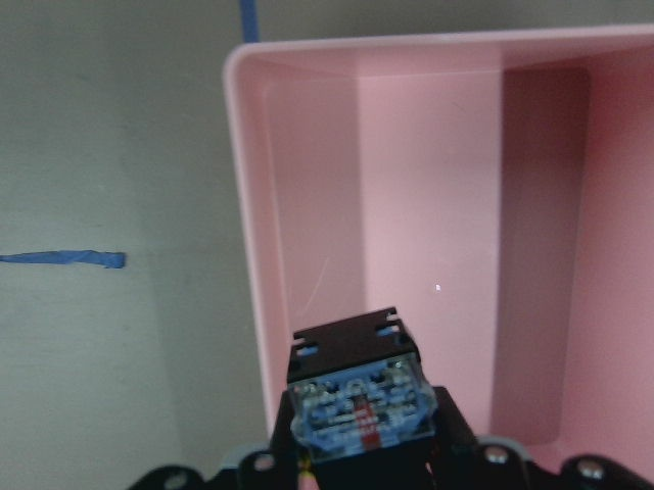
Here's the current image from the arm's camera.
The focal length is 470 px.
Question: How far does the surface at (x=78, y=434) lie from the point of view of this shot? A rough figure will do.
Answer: 37cm

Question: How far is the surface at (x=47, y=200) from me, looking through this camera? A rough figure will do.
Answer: 32cm

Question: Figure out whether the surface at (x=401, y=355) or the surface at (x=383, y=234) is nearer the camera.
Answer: the surface at (x=401, y=355)

